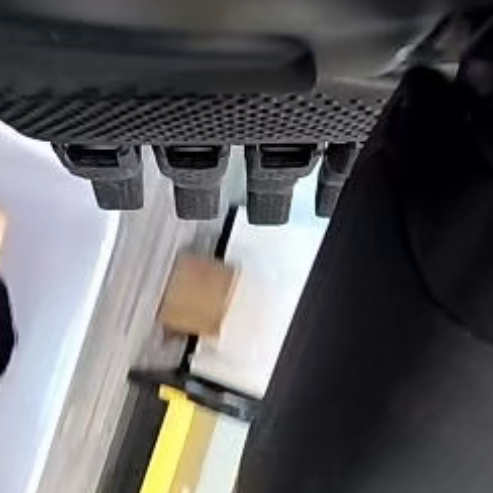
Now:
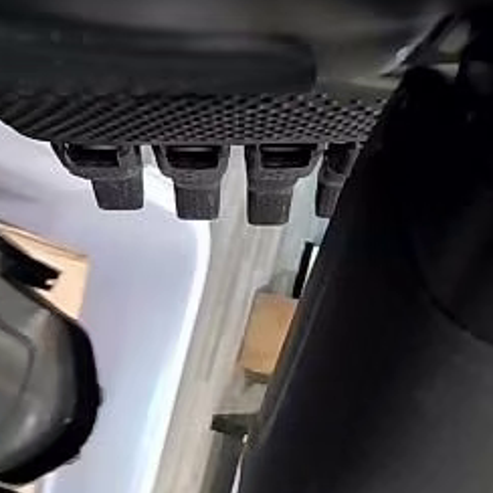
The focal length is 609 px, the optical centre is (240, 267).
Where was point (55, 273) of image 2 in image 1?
out of view
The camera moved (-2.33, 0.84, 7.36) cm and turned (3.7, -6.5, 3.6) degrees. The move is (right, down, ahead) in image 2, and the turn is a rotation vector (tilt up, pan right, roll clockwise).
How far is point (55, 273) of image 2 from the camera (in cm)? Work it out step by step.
In image 1: out of view, so can't triangulate
Depth ≈ 37.7 cm
